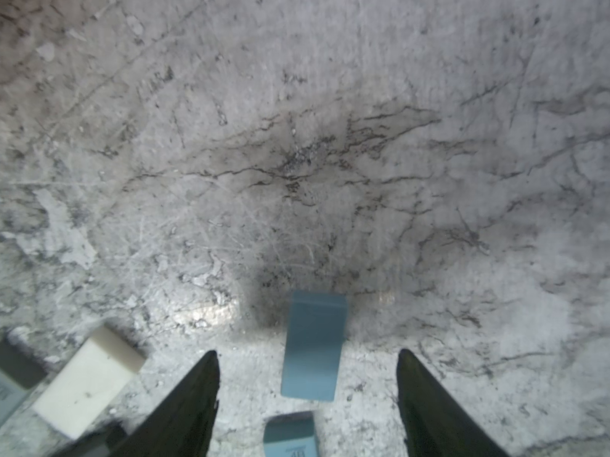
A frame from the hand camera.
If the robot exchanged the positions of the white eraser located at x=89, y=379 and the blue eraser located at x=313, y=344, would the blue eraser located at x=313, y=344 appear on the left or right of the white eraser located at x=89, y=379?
left
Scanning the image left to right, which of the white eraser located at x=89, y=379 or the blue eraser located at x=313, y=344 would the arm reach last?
the blue eraser
